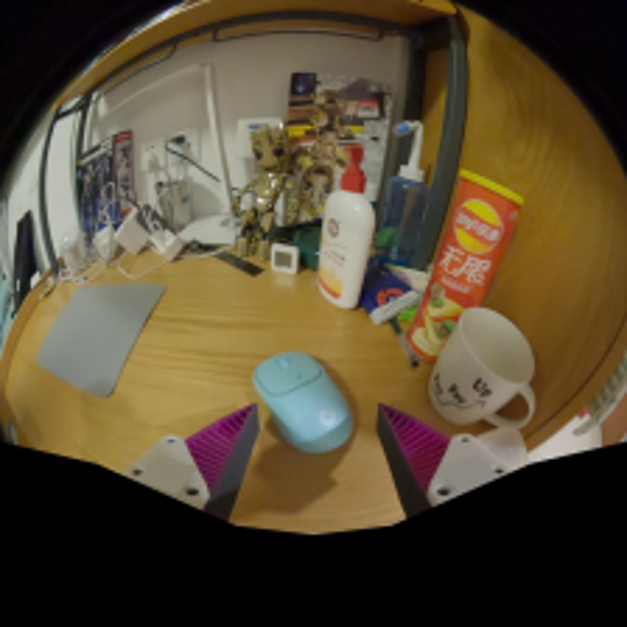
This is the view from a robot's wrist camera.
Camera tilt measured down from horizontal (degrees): 41
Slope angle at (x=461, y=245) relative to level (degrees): 90
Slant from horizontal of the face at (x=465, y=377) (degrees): 89
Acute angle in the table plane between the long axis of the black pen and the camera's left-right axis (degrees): 78
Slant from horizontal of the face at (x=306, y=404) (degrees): 7
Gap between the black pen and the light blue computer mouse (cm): 10.7
